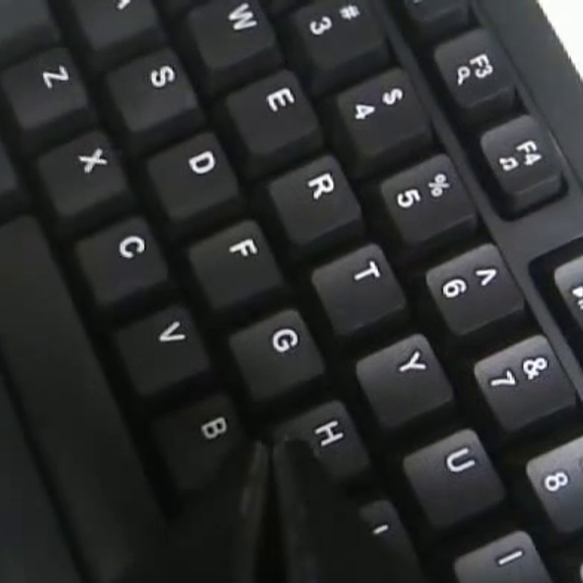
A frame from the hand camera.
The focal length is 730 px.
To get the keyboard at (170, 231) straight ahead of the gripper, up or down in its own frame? It's up in the gripper's frame.
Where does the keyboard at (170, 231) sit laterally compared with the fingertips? 1.8 cm to the left, more or less.
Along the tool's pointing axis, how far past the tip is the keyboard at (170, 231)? Approximately 3.7 cm.
